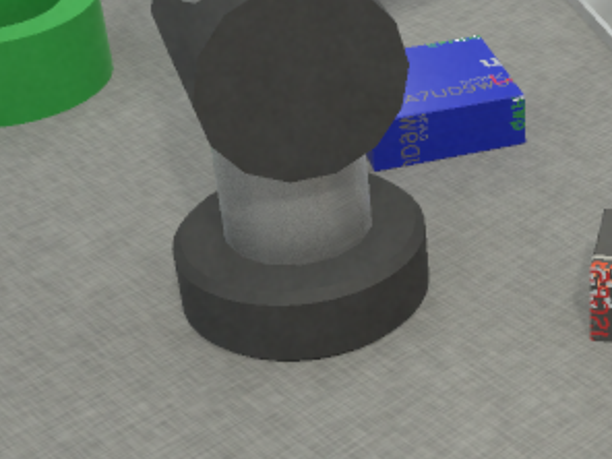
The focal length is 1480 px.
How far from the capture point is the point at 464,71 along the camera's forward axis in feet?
2.468

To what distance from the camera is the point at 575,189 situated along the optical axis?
70.0cm

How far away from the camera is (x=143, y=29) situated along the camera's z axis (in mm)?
901

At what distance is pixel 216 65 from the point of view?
53.6 cm
